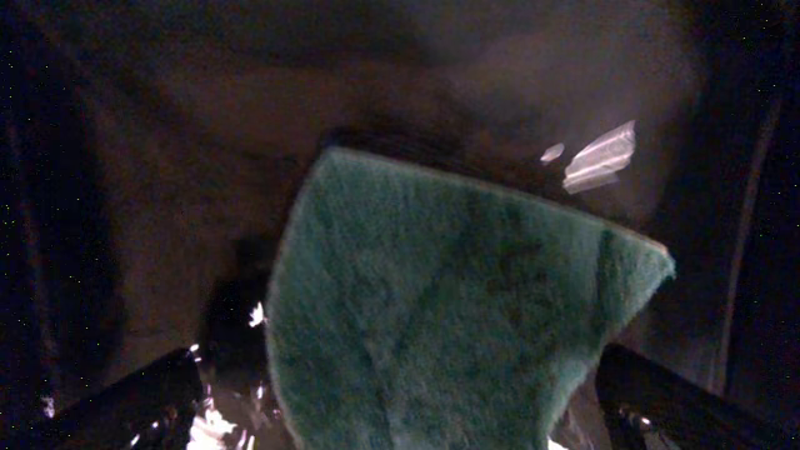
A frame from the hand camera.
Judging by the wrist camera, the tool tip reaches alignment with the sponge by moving up.
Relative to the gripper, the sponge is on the right.
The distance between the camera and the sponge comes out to 8.6 cm.
